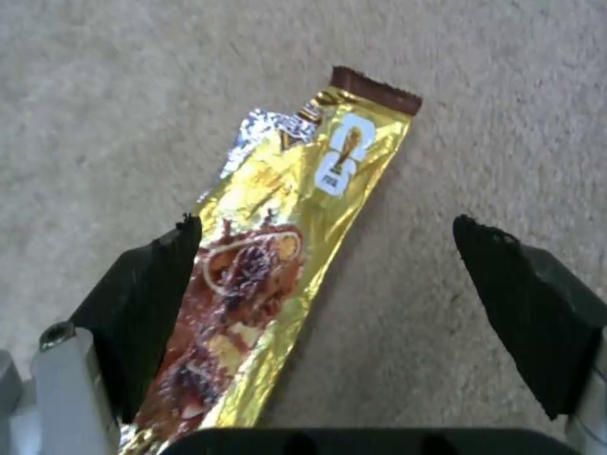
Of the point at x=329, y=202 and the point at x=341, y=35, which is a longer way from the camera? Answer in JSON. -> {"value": "point at x=341, y=35"}
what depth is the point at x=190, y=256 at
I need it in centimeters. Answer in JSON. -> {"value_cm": 11.4}
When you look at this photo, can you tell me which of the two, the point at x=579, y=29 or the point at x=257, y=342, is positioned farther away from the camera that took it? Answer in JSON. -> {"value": "point at x=579, y=29"}
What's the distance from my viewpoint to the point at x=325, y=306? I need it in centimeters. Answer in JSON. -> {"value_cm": 15.4}
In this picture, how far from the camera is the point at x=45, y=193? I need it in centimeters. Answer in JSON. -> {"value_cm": 17.6}
